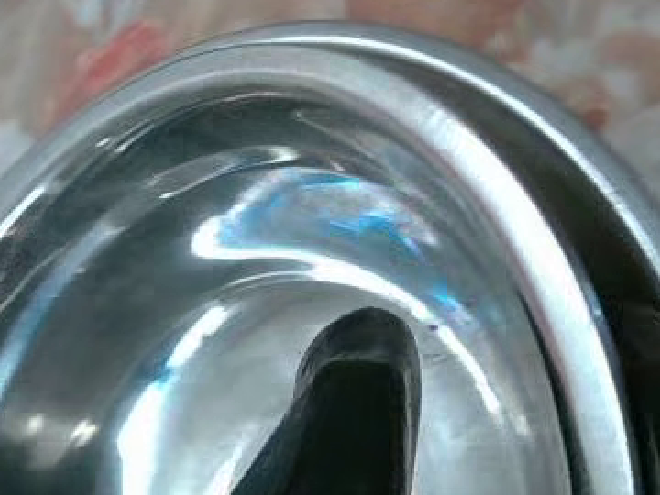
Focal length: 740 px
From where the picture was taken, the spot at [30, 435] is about 16.5 cm away.
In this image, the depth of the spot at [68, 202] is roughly 15.4 cm.
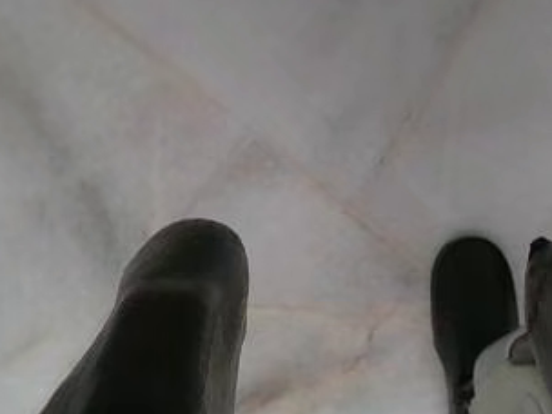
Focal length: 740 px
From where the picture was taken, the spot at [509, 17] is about 63.7 cm away.
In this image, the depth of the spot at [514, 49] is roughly 63.6 cm.
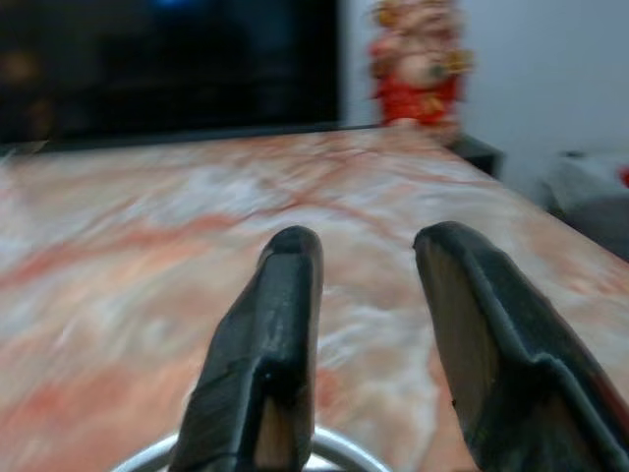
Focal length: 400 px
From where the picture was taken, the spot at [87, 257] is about 42.6 cm away.
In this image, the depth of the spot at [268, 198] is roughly 55.4 cm.
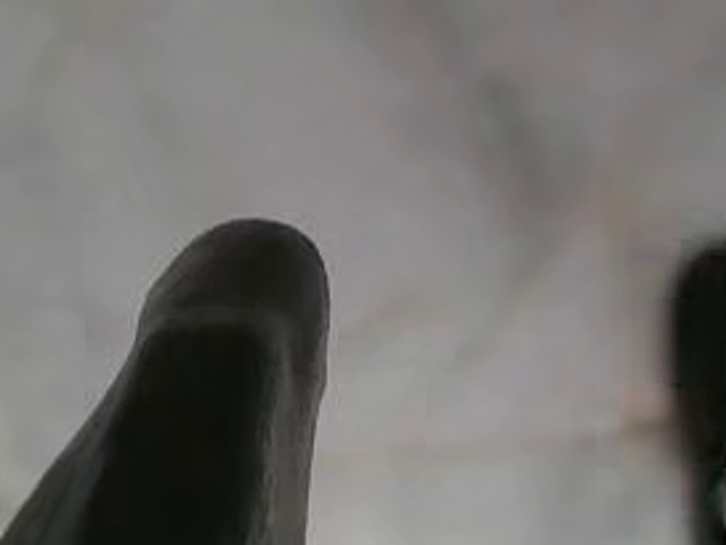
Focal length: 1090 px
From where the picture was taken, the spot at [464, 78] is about 65.7 cm away.
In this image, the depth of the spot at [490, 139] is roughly 65.5 cm.
